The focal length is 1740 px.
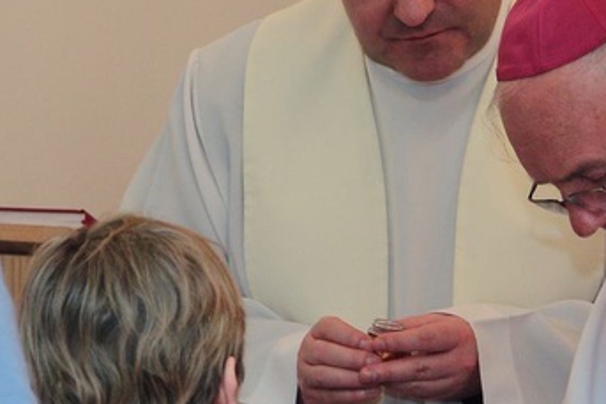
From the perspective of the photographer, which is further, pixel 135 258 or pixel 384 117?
pixel 384 117

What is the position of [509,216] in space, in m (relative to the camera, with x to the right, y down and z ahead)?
(0.48, 0.03, 3.98)

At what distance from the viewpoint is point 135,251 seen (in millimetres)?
2389

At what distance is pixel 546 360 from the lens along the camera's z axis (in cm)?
378

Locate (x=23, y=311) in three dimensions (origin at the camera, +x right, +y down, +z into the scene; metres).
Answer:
(-0.39, 0.15, 2.43)

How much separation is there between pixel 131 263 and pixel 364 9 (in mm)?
1541

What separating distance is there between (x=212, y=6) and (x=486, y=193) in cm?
144

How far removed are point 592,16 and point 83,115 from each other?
2.41 meters

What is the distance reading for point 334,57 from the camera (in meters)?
4.23

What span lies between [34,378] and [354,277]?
1705 mm

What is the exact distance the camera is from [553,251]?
401 centimetres

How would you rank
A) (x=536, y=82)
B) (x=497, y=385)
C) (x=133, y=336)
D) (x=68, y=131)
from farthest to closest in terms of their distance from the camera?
(x=68, y=131) → (x=497, y=385) → (x=536, y=82) → (x=133, y=336)

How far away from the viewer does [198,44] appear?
514cm

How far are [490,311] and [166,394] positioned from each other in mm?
1557

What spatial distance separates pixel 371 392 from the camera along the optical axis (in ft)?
11.9

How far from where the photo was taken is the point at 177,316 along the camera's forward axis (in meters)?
2.36

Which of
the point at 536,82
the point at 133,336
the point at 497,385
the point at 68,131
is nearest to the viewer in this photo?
the point at 133,336

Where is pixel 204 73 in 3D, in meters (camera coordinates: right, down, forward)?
(-0.24, -0.32, 4.27)

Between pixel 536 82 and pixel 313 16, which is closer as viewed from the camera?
pixel 536 82

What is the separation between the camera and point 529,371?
12.2ft

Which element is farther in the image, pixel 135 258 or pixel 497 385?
pixel 497 385

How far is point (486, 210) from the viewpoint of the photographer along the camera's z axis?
399 cm

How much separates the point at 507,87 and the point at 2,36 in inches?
92.1
